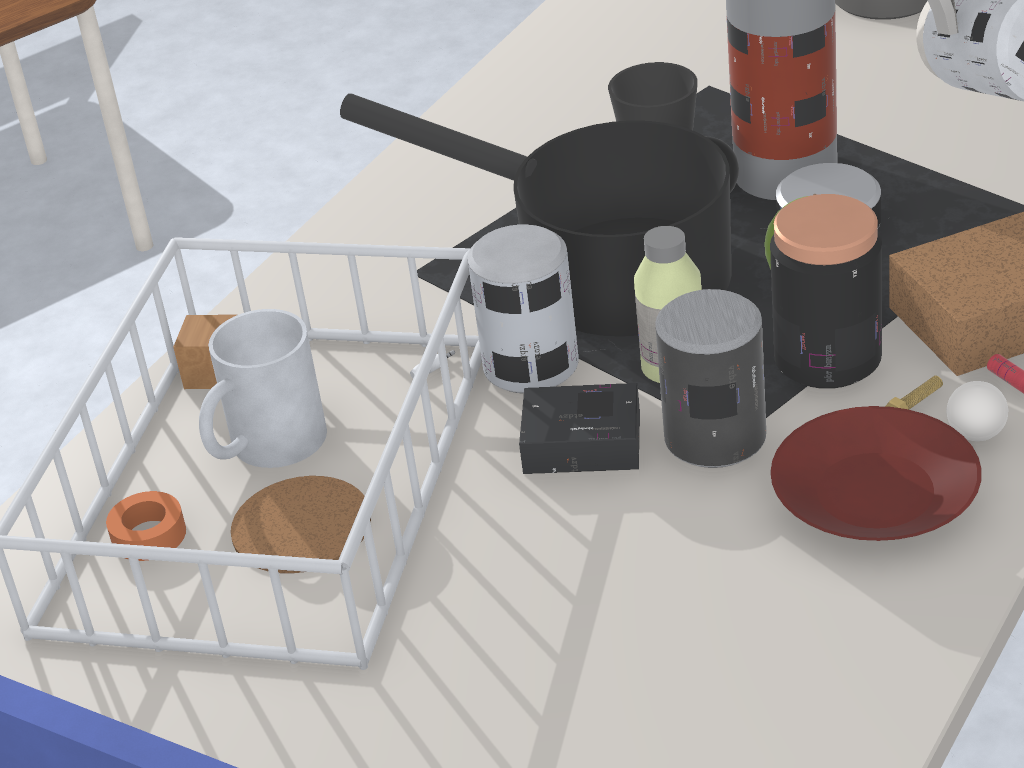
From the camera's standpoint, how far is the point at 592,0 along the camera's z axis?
2.099 metres

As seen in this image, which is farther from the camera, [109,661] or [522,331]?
[522,331]

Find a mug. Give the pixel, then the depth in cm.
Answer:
(265, 394), 152.3 cm

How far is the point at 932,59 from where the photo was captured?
65.93 inches

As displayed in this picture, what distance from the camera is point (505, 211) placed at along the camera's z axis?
71.21 inches

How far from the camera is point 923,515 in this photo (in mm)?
1440

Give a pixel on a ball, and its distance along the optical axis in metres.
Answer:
[977, 410], 1.476 metres

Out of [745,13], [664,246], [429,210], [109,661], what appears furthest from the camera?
[429,210]

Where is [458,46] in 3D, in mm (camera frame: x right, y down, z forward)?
(-97, -613, 3833)

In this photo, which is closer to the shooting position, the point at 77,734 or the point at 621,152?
the point at 77,734

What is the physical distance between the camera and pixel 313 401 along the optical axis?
155.6 centimetres

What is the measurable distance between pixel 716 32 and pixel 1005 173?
0.366 metres

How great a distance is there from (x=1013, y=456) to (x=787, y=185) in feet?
1.137

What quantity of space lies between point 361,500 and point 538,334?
18.2 cm

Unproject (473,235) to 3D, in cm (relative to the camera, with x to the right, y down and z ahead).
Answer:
(-3.3, -12.6, 178.2)

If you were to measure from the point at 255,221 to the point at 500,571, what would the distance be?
81.28 inches

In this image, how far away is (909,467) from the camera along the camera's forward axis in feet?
4.867

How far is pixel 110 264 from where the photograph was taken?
337.7 cm

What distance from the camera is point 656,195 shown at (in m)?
1.752
